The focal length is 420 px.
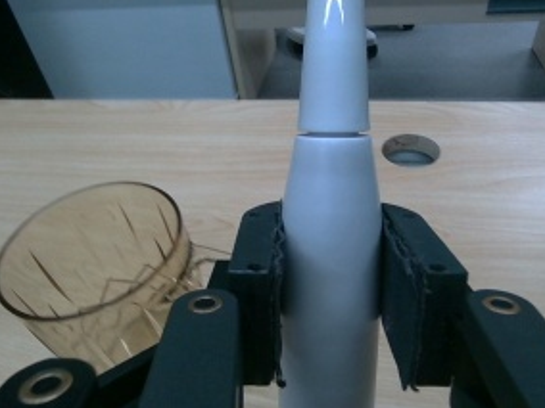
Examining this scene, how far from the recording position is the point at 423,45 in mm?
1805

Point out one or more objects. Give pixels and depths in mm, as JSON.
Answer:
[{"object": "white handle", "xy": [329, 269], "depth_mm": 87}, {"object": "mug", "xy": [93, 259], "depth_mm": 219}]

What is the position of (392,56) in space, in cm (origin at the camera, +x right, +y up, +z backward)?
(51.1, 62.8, -175.6)

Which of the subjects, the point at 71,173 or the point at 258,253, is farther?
the point at 71,173

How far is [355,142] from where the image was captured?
0.09 m

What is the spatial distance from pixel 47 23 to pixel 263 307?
164.6 cm

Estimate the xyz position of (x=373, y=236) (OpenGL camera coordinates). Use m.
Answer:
(0.022, -0.007, -0.089)

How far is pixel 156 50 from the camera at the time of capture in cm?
141.9

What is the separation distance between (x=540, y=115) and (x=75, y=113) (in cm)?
48.1

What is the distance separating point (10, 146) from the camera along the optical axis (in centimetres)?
44.3

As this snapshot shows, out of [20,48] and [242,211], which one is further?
[20,48]

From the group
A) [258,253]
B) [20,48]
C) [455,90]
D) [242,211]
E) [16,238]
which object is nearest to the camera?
[258,253]

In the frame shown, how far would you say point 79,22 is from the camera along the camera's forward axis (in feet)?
4.55

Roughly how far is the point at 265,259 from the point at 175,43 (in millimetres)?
1448

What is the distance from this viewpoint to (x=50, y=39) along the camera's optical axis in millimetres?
1446

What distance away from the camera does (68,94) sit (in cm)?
159.9

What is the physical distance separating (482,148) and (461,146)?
0.02 meters

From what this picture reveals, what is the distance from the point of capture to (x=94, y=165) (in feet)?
1.31
